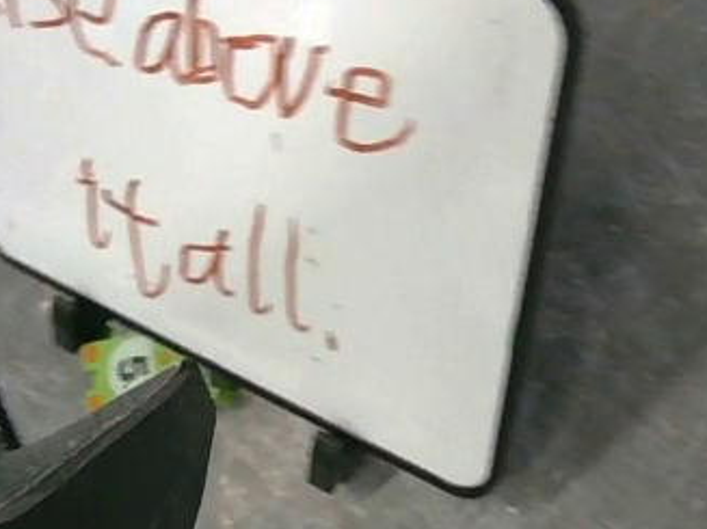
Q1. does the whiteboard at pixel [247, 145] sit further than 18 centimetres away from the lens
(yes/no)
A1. Yes.

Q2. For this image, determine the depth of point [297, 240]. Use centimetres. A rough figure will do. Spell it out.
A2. Thirty-six centimetres.

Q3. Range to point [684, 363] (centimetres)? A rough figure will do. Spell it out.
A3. Thirty-seven centimetres.

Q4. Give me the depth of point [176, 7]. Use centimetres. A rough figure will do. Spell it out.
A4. Thirty-five centimetres.

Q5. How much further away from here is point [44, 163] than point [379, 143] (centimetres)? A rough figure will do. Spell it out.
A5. Twelve centimetres.

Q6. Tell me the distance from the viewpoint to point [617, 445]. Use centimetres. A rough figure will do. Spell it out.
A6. Thirty-seven centimetres.

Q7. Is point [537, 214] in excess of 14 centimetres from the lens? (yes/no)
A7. Yes.

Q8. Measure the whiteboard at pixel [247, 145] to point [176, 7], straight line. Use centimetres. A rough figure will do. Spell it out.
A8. Five centimetres.

